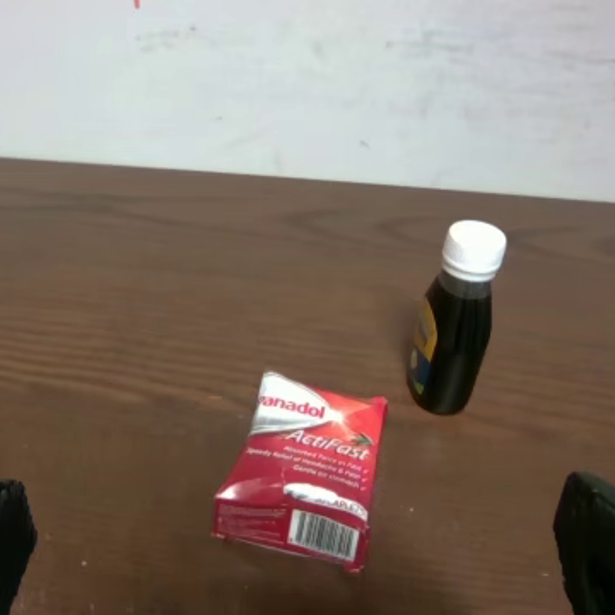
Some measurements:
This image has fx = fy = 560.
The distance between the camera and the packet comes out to 24 centimetres.
